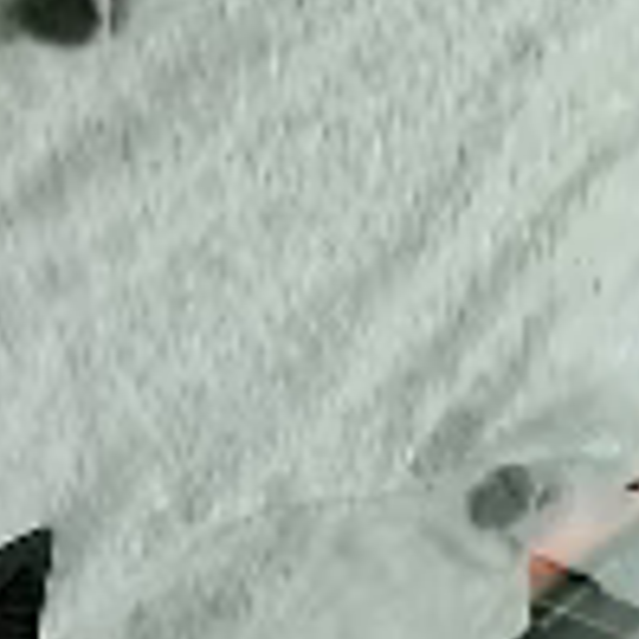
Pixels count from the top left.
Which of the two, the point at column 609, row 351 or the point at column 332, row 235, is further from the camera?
the point at column 609, row 351
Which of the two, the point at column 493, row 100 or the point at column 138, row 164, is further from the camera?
the point at column 493, row 100
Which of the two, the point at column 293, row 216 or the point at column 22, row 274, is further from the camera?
the point at column 293, row 216
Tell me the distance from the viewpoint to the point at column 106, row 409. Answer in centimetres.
28.2 cm
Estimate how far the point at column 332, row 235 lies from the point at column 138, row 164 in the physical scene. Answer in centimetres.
6.0 cm
